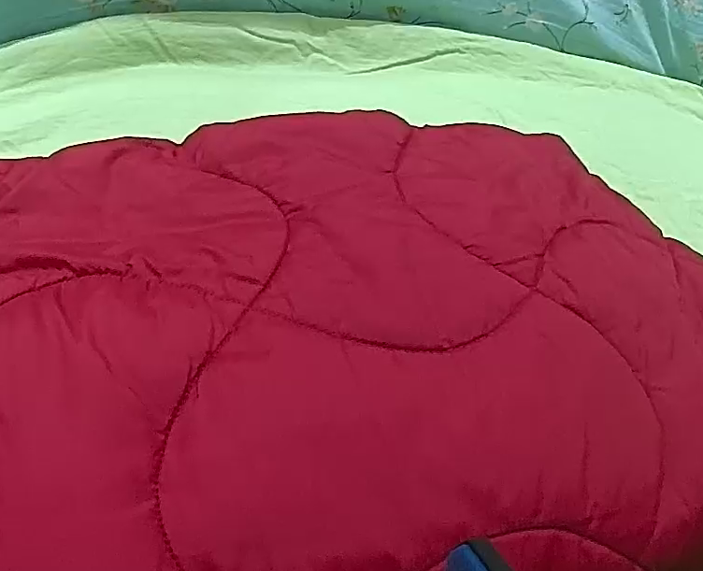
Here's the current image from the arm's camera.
Query: Which sits closer to the camera, the surface at column 21, row 270 or the surface at column 354, row 457, in this frame? Format: JSON
Result: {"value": "surface at column 354, row 457"}
Query: I want to know how far the surface at column 494, row 216 is from the surface at column 418, row 419. In metres, please. Format: JSON
Result: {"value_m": 0.138}
Query: Camera-wise, the surface at column 19, row 513 or the surface at column 514, row 235, which is closer? Format: JSON
Result: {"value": "surface at column 19, row 513"}
Query: How far back from the lens is the surface at column 217, row 341? In metres, please. Format: JSON
Result: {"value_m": 0.212}
Query: What's the range from the camera to the surface at column 494, row 216? In metres, please. Format: JSON
Result: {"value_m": 0.297}
Query: How far into the scene is the surface at column 418, row 419, counting from the camera? In metres, please. Format: JSON
Result: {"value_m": 0.199}
Query: What's the spatial distance between the surface at column 354, row 457 and the surface at column 21, row 270? In metres, please. Format: JSON
Result: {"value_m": 0.177}
